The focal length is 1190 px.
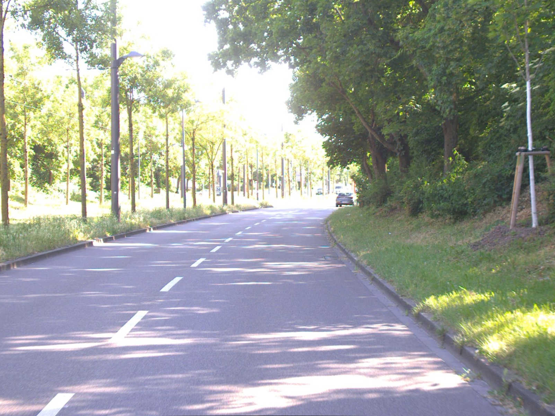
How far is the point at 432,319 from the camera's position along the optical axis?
1314 cm

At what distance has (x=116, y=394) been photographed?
895 cm

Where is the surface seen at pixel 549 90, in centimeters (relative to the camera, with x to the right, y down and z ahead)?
(484, -207, 2122)

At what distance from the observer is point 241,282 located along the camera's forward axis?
19775 mm

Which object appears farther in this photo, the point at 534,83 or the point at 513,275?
the point at 534,83

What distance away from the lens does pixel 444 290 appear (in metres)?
15.2

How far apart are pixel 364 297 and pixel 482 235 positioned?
5.53 m

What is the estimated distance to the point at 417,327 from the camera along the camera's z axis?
13.5 meters

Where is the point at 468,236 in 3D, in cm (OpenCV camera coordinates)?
(366, 54, 2283)

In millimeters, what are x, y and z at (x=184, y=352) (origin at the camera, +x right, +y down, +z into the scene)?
(-873, 1346, 11120)

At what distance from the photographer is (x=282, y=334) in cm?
1267

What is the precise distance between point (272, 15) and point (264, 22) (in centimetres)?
54

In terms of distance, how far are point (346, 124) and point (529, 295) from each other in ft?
129

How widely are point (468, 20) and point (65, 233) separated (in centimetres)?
1146

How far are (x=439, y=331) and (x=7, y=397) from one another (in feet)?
17.6

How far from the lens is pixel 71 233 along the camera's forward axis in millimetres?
28999

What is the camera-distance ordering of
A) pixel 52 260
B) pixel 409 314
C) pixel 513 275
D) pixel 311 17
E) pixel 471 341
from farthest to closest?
pixel 311 17
pixel 52 260
pixel 513 275
pixel 409 314
pixel 471 341

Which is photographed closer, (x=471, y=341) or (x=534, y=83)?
(x=471, y=341)

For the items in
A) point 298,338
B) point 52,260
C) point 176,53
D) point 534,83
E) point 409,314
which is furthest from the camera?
point 176,53

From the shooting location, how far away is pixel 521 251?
1783 cm

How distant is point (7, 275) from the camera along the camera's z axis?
20378 millimetres

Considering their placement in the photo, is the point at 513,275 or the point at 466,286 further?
the point at 513,275

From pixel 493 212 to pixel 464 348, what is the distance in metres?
13.0
